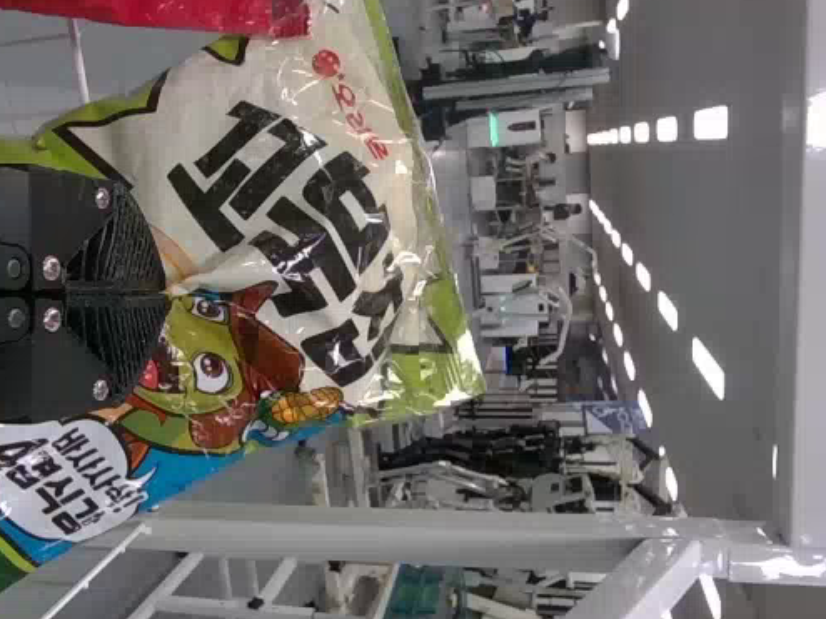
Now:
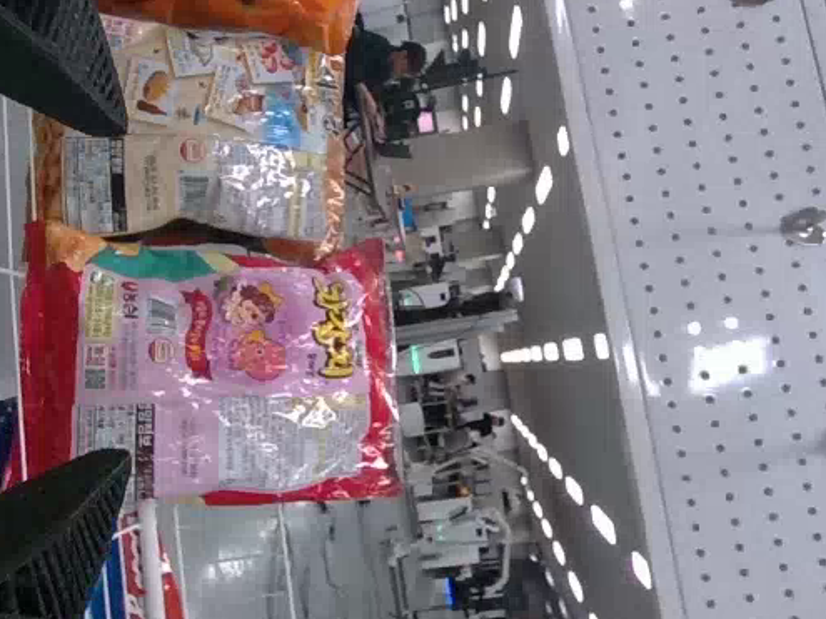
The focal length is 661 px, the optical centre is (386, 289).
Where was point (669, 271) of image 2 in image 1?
out of view
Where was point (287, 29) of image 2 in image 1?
out of view
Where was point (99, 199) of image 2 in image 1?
out of view
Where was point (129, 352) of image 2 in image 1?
out of view
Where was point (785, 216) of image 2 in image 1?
out of view
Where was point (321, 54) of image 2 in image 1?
out of view
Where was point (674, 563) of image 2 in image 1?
out of view
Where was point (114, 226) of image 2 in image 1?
out of view
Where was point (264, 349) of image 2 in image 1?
out of view
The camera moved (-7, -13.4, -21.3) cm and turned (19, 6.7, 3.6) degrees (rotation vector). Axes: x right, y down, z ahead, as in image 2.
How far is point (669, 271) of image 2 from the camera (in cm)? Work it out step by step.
Same point in image 1: out of view, so can't triangulate
Depth ≈ 44.9 cm
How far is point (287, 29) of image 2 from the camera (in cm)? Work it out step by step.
Same point in image 1: out of view, so can't triangulate
Depth ≈ 43.6 cm
